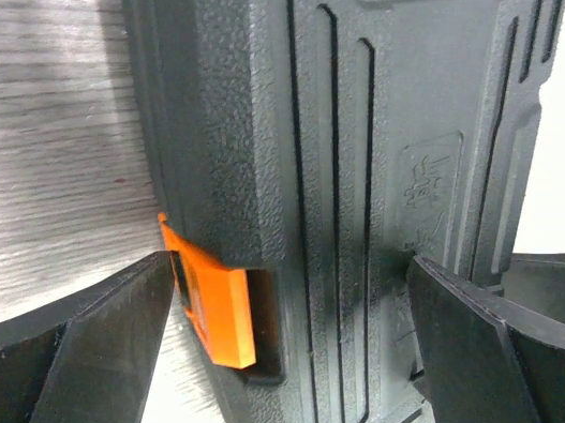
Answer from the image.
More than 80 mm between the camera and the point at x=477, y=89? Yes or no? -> Yes
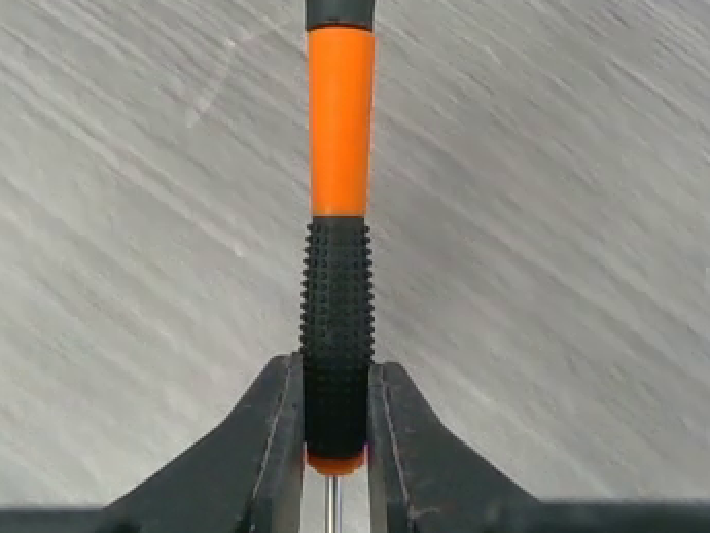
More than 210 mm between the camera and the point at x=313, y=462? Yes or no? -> No
